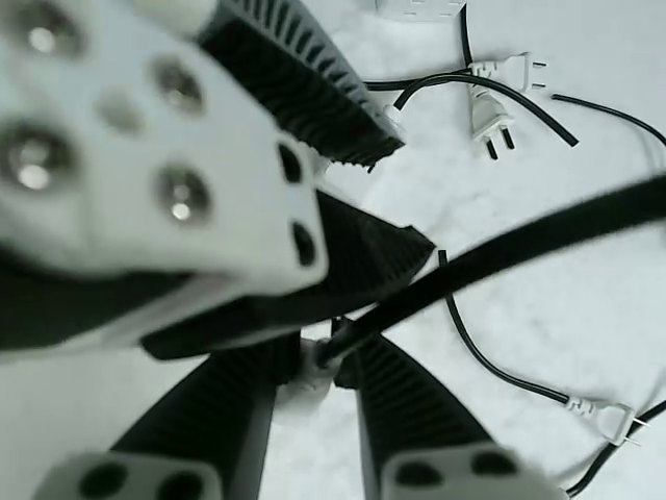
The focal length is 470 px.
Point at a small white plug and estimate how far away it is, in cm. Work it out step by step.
Position in the image: (614, 419)
Edge pixels: (598, 429), (619, 403)
Span in the image = sqrt((619 - 598)^2 + (429 - 403)^2) = 33 px
Physical span ≈ 2.1 cm
Depth = focal length * physical span / span in the image = 470 * 2.1 / 33 = 29.9 cm
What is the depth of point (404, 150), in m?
0.264
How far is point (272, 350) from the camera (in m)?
0.112
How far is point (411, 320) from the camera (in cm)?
26.0
